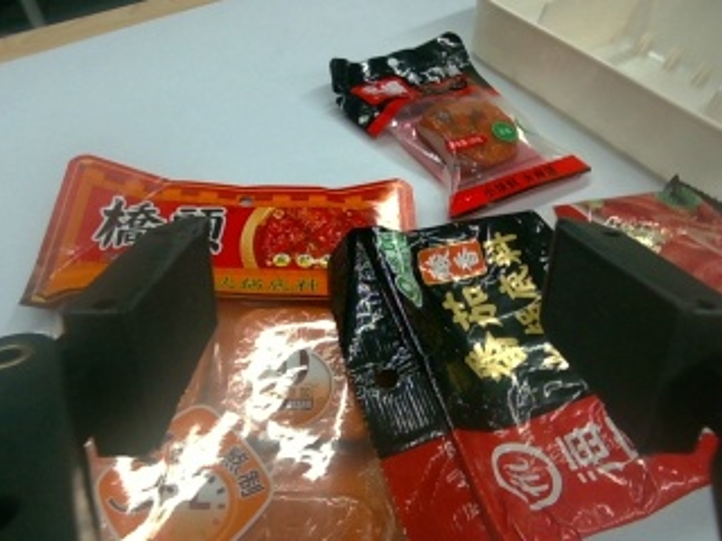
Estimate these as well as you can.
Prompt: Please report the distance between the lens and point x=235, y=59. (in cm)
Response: Around 36.8cm

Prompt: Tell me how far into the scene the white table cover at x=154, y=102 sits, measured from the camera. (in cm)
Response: Around 32.9cm

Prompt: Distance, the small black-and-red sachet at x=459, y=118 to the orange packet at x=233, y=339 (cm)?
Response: Around 19.6cm

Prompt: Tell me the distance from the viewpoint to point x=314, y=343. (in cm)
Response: Around 20.8cm

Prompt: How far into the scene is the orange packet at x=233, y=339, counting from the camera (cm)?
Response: Around 20.8cm

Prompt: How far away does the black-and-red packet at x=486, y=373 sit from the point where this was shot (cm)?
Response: Around 20.9cm

